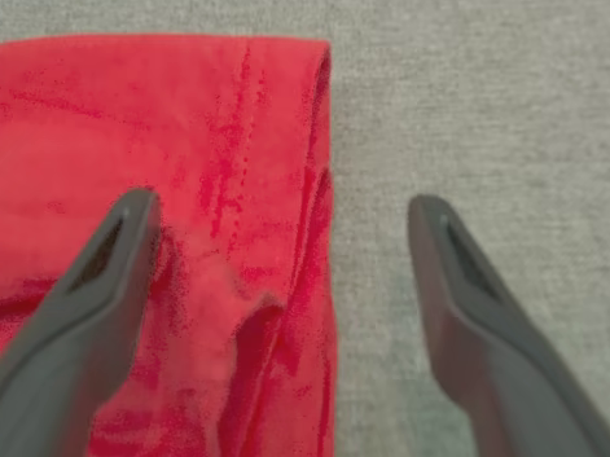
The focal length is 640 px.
<question>Who's farther from the camera here, the point at (487, 220) or the point at (384, 21)?
[A] the point at (487, 220)
[B] the point at (384, 21)</question>
<answer>B</answer>
<question>For this image, determine the depth of the point at (9, 378).
[A] 2.8 centimeters
[B] 1.7 centimeters
[C] 4.5 centimeters
[D] 7.2 centimeters</question>
<answer>D</answer>
<question>How much distance separates the camera from the point at (18, 229)?
[A] 16.6 centimeters
[B] 11.6 centimeters</question>
<answer>B</answer>
<question>What depth would a depth sensor at the camera report for the point at (452, 61)?
[A] 14.8 centimeters
[B] 22.0 centimeters</question>
<answer>A</answer>
<question>Depth to the point at (9, 312), please.
[A] 11.7 centimeters
[B] 5.7 centimeters</question>
<answer>A</answer>
<question>How far does the point at (231, 97) lie from the point of view of this shot?
[A] 13.1 centimeters
[B] 44.0 centimeters
[C] 24.0 centimeters
[D] 80.8 centimeters</question>
<answer>A</answer>
<question>Checking: how far is the point at (487, 220) from the point at (9, 378)?
[A] 9.1 centimeters
[B] 4.6 centimeters</question>
<answer>A</answer>
